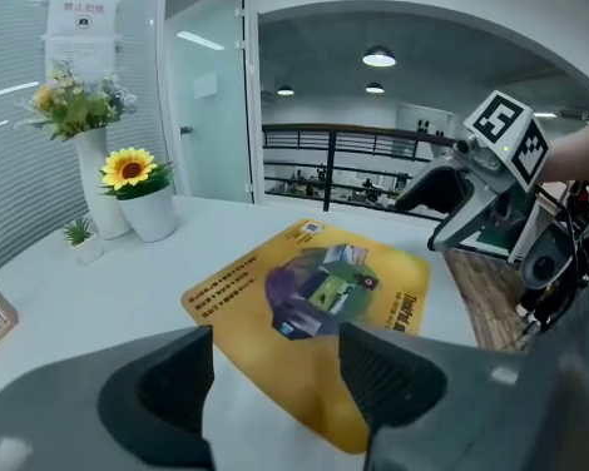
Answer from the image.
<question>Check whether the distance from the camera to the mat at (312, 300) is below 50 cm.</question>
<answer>Yes.</answer>
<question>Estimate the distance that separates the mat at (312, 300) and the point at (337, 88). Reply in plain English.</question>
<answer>I get 578.1 cm.</answer>
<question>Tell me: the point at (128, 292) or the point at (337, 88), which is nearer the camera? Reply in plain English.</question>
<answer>The point at (128, 292) is closer to the camera.</answer>
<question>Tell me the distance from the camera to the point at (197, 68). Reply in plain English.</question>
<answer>That's 128.2 cm.</answer>
